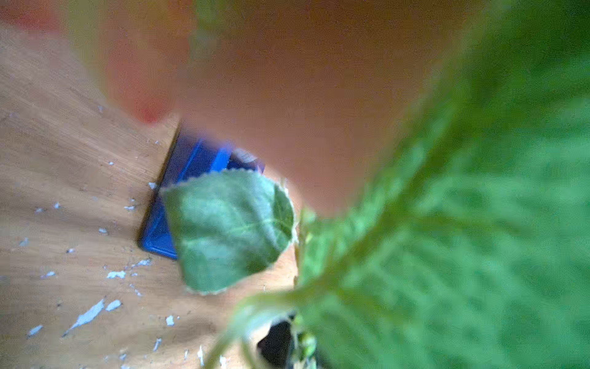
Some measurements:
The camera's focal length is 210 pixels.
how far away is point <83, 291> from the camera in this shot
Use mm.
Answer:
107
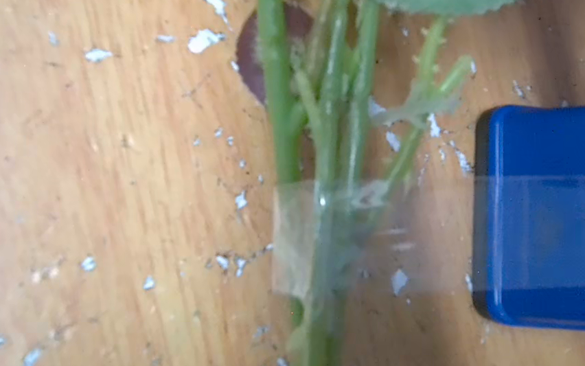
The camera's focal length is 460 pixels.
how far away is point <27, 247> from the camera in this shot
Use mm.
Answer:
100
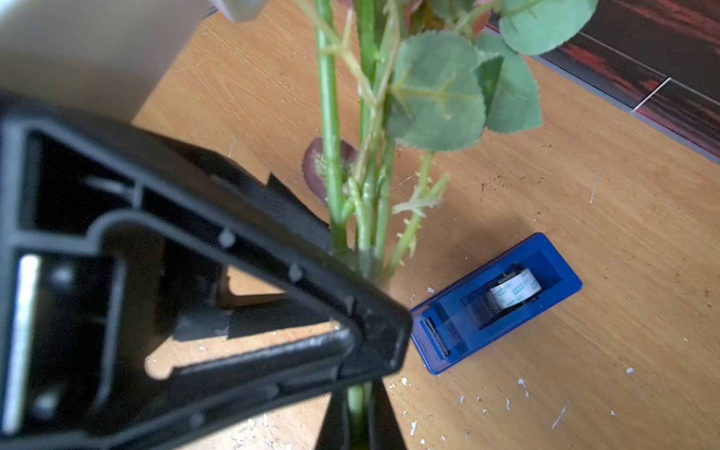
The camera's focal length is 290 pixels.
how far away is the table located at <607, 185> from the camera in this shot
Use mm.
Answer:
386
